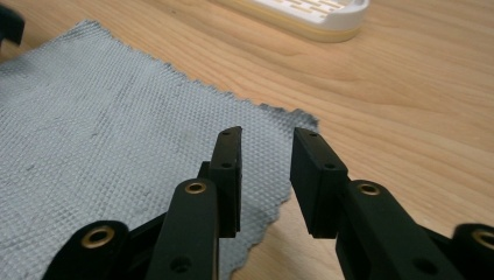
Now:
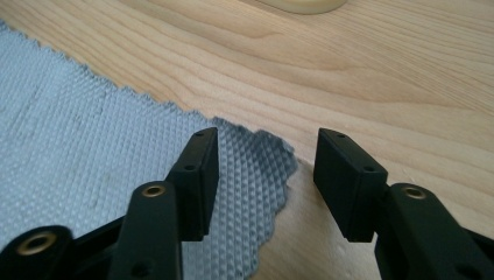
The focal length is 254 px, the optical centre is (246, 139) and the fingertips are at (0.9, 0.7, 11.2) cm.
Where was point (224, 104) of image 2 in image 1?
[265, 96]
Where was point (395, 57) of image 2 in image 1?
[390, 76]
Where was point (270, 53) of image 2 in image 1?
[298, 66]
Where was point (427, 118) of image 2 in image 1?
[410, 116]
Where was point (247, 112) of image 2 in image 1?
[282, 102]
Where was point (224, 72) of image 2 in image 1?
[264, 76]
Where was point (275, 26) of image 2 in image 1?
[301, 49]
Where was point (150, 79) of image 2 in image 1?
[211, 77]
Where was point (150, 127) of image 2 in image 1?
[214, 108]
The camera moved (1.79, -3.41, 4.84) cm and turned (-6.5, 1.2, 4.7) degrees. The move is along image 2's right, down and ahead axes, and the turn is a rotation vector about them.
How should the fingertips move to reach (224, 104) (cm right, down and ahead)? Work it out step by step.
Match in image 1: (265, 96)
Lens distortion: small
With the camera's turn undone = (265, 96) rotated by (6.5, -1.2, -4.7) degrees = (255, 65)
Shift in y = 65 − 104 = -39 px
Pixels from centre = 65 − 139 = -74 px
Depth = (focal length × move down − pixels from centre × move ahead) / shift = (254 × (-3.41) − (-74) × 4.84) / (-39) = (-866.14 − (-358.16)) / (-39) = -507.98 / (-39) = 13.0 cm
Right of the camera = (x − centre x) × depth / focal length = (224 − 246) × 13.0 / 254 = -1.1 cm
Down from the camera = (y − centre y) × depth / focal length = (104 − 139) × 13.0 / 254 = -1.8 cm
From the fingertips = (right, down, depth) − fingertips = (-1.1, -1.8, 13.0) − (0.9, 0.7, 11.2) = (-2.0, -2.5, 1.8) cm
Between the fingers? no
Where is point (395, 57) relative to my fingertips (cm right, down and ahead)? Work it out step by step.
Match in image 1: (390, 76)
Lens distortion: small
With the camera's turn undone = (390, 76) rotated by (6.5, -1.2, -4.7) degrees = (381, 33)
Shift in y = 33 − 57 = -24 px
Pixels from centre = 33 − 139 = -106 px
Depth = (focal length × move down − pixels from centre × move ahead) / shift = (254 × (-3.41) − (-106) × 4.84) / (-24) = (-866.14 − (-513.04)) / (-24) = -353.1 / (-24) = 14.7 cm
Right of the camera = (x − centre x) × depth / focal length = (395 − 246) × 14.7 / 254 = 8.6 cm
Down from the camera = (y − centre y) × depth / focal length = (57 − 139) × 14.7 / 254 = -4.7 cm
From the fingertips = (right, down, depth) − fingertips = (8.6, -4.7, 14.7) − (0.9, 0.7, 11.2) = (7.7, -5.4, 3.5) cm
Between the fingers? no
